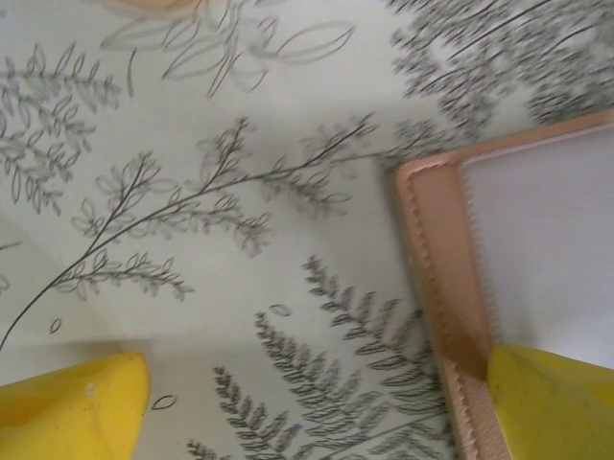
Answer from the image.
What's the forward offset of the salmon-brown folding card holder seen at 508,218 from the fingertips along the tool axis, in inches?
Approx. 0.9 in.
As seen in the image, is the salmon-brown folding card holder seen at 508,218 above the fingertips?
Yes.
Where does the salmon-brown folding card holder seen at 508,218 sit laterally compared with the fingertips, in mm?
My estimate is 52 mm to the right.
